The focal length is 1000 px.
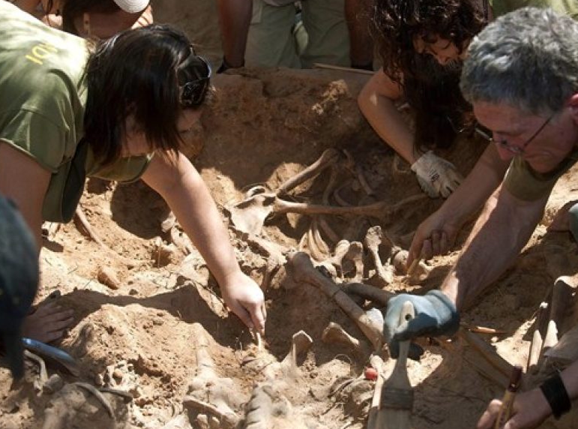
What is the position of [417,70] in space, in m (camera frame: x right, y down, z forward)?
(0.54, -0.61, 4.19)

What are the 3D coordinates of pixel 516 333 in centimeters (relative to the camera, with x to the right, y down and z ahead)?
(86, 45, 380)

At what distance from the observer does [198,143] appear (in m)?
5.10

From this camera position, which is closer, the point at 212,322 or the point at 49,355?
the point at 49,355

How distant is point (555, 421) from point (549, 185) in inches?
33.3

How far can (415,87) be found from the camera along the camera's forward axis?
436 cm

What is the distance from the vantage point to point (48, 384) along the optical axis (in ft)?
10.6

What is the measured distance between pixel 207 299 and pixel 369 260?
0.83 meters

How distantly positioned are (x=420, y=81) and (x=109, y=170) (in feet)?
4.79

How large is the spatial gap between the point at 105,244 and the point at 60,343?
1.10 meters

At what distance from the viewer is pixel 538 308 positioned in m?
3.80

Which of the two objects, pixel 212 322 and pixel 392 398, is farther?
pixel 212 322

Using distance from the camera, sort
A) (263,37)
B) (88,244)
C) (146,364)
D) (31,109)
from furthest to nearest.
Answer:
(263,37) > (88,244) > (146,364) > (31,109)

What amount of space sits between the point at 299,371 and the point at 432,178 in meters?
1.20

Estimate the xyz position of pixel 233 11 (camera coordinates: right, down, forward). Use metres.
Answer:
(-0.31, -1.14, 5.57)

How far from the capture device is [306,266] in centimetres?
422

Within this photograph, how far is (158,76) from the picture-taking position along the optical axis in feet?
10.3

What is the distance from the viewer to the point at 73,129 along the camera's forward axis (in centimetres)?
320

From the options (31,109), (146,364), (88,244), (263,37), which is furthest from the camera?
(263,37)

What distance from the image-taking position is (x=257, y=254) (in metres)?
4.46

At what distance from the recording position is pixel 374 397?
11.1 feet

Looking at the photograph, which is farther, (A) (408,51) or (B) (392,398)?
(A) (408,51)

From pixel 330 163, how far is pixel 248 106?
0.54m
